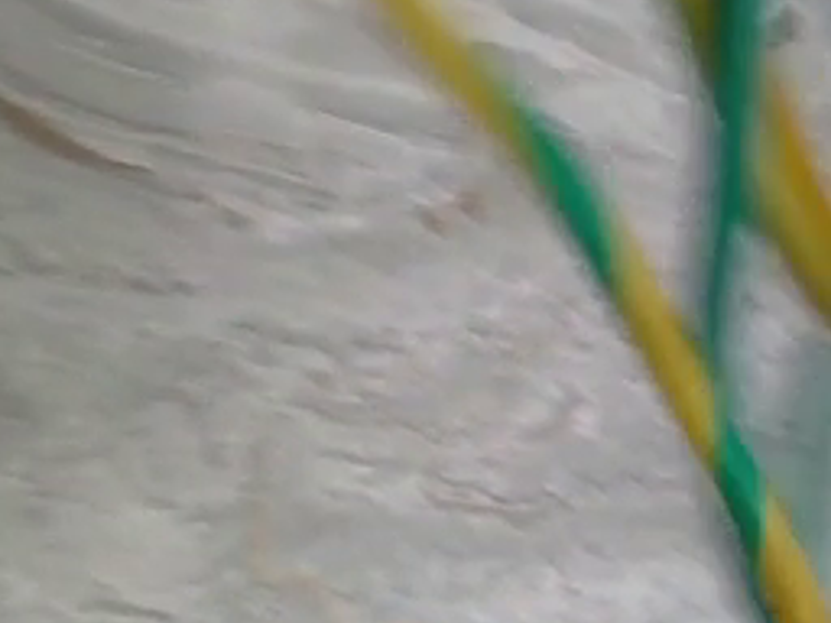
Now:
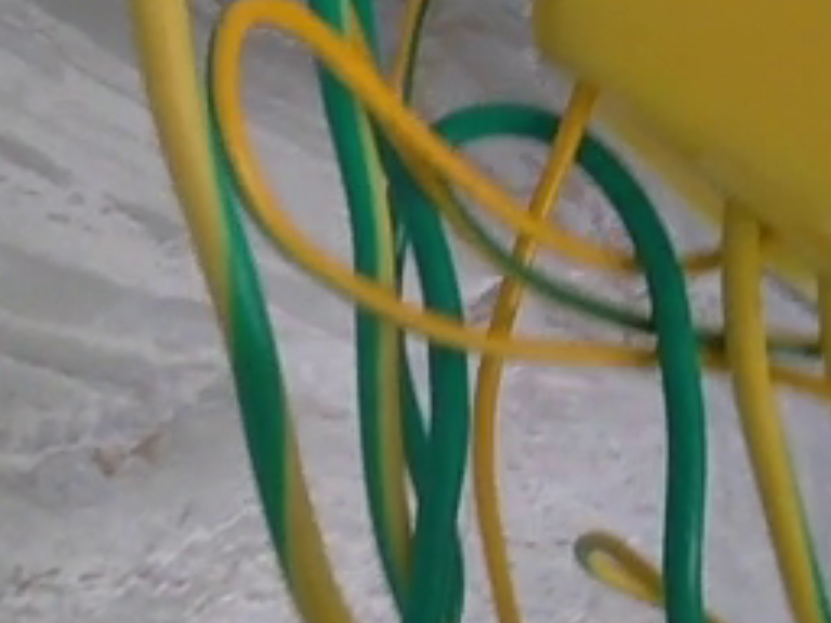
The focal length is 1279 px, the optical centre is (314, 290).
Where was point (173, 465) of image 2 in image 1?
[494, 219]
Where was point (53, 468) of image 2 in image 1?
[384, 228]
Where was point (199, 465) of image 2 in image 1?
[517, 217]
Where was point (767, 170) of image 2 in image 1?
moved
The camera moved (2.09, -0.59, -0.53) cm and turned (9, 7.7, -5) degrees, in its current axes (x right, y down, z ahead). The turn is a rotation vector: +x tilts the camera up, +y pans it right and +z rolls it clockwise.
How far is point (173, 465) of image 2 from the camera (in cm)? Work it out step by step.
In image 1: (494, 219)
Lens distortion: small
With the camera's turn undone = (494, 219) rotated by (-9, -7.7, 5) degrees = (318, 429)
Shift in x = 318 − 173 = 145 px
Pixels from centre = 318 − 314 = 4 px
Depth = (focal length × move right − pixels from centre × move ahead) ÷ shift = (1279 × 2.09 − 4 × (-0.53)) ÷ 145 = (2673.11 − (-2.12)) ÷ 145 = 2675.23 ÷ 145 = 18.4 cm
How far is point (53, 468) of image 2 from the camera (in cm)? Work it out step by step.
In image 1: (384, 228)
Lens distortion: small
With the camera's turn undone = (384, 228) rotated by (-9, -7.7, 5) degrees = (208, 428)
Shift in x = 208 − 53 = 155 px
Pixels from centre = 208 − 314 = -106 px
Depth = (focal length × move right − pixels from centre × move ahead) ÷ shift = (1279 × 2.09 − (-106) × (-0.53)) ÷ 155 = (2673.11 − 56.18) ÷ 155 = 2616.93 ÷ 155 = 16.9 cm
